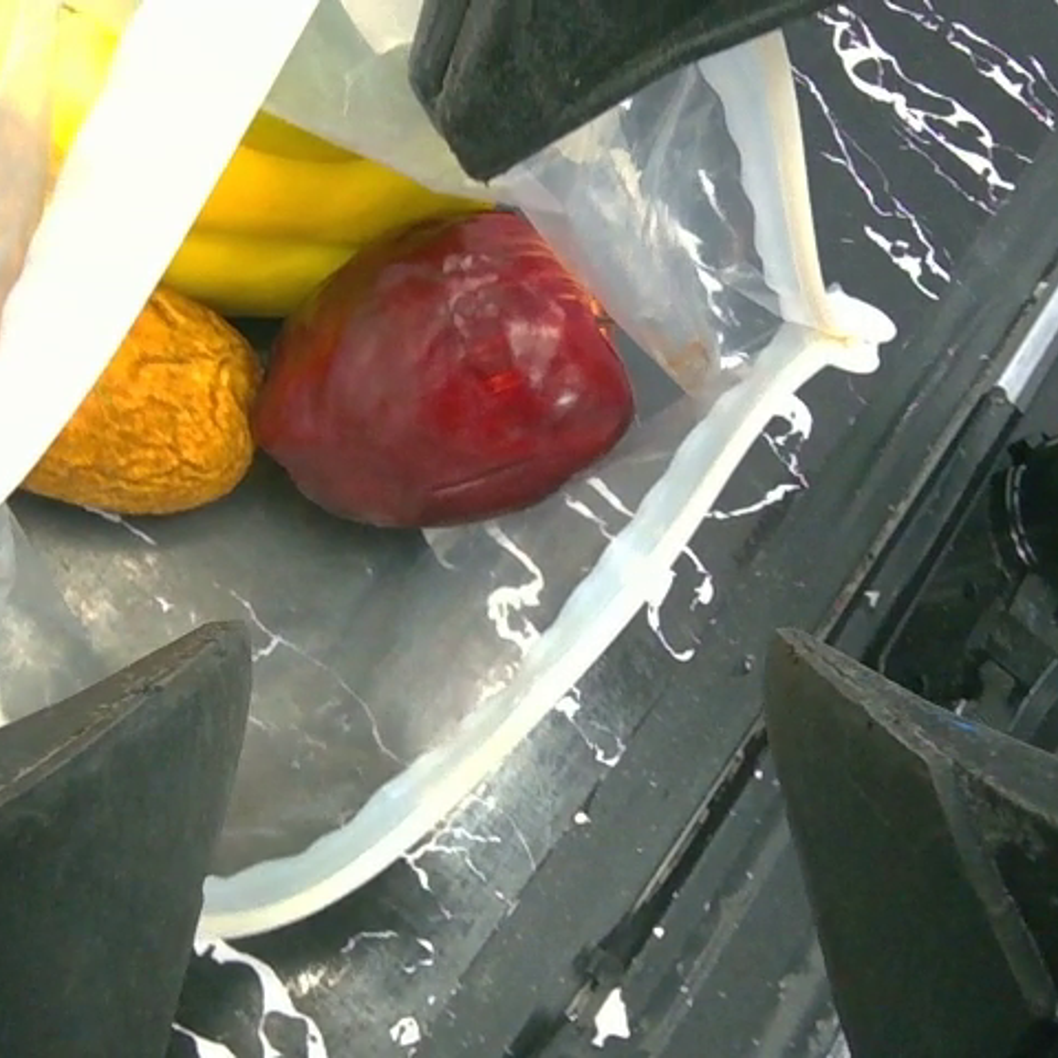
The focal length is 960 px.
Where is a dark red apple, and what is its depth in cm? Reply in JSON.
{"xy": [448, 391], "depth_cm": 18.6}
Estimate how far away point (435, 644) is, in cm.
25.4
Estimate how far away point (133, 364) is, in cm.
19.8
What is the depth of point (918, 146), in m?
0.367
